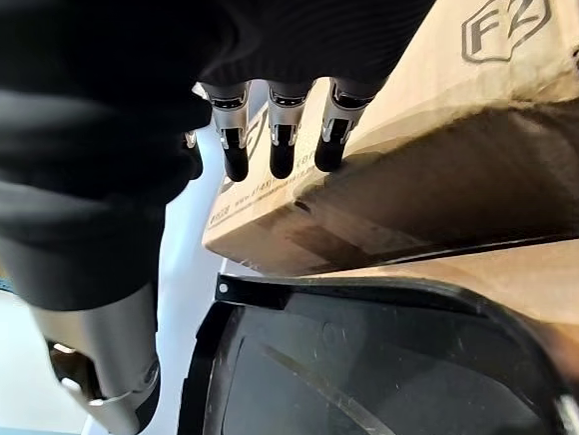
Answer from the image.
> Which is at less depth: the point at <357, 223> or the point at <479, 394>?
point at <479, 394>
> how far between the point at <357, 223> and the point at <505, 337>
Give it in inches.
4.0
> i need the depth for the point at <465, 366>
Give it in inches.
3.8
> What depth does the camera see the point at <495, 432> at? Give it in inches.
3.3
